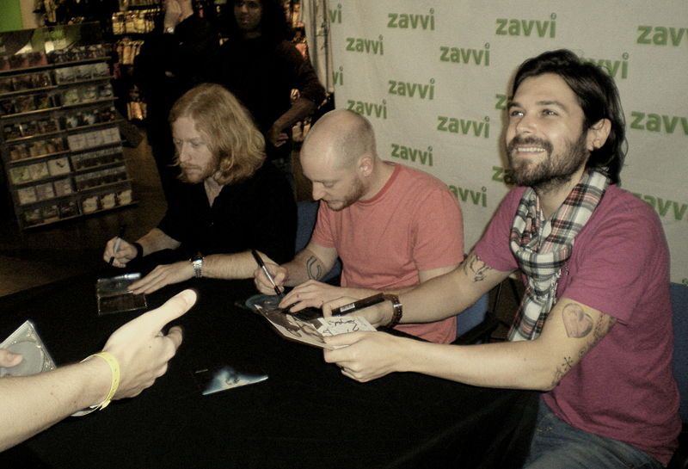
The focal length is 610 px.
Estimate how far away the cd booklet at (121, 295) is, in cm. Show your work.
Opposite edges: (97, 303), (145, 296)
Real span ≈ 17.2 cm
Span in the image = √((145 − 97)² + (303 − 296)²) = 49 px
Distance from the camera = focal length × real span / span in the image = 610 × 17.2 / 49 = 214.1 cm
